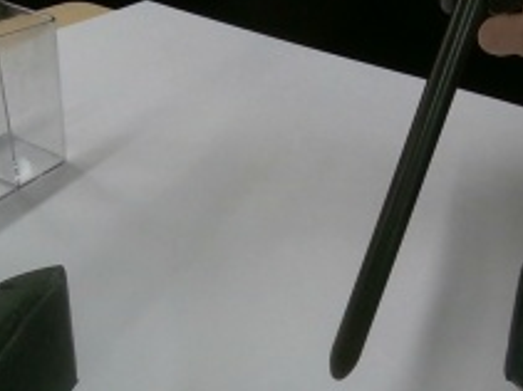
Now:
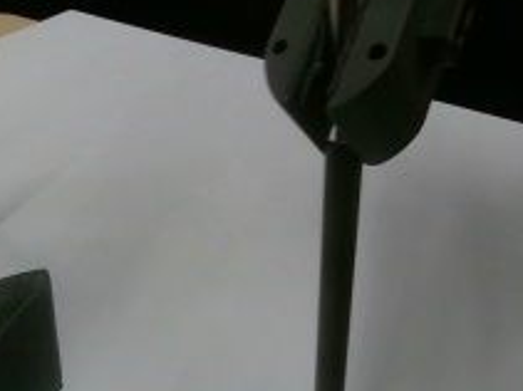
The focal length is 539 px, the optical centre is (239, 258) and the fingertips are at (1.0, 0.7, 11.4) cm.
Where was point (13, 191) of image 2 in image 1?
[99, 145]
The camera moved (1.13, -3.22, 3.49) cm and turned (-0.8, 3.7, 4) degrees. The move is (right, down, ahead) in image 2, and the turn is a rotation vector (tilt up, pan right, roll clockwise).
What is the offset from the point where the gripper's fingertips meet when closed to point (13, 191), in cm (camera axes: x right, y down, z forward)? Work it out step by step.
Match in image 1: (99, 145)
Lens distortion: small
Corrected for the turn = (99, 145) rotated by (0.8, -3.7, -4) degrees = (53, 146)
Parallax in y = 146 - 191 = -45 px
Pixels from centre = 146 - 258 = -112 px
Depth = (focal length × move down - pixels from centre × move ahead) / parallax = (539 × (-3.22) - (-112) × 3.49) / (-45) = (-1735.58 - (-390.88)) / (-45) = -1344.7 / (-45) = 29.9 cm
Right of the camera = (x - centre x) × depth / focal length = (13 - 239) × 29.9 / 539 = -12.5 cm
Down from the camera = (y - centre y) × depth / focal length = (191 - 258) × 29.9 / 539 = -3.7 cm
From the fingertips = (right, down, depth) - fingertips = (-12.5, -3.7, 29.9) - (1.0, 0.7, 11.4) = (-13.5, -4.4, 18.5) cm
Would closing now pinch that exact spot? no
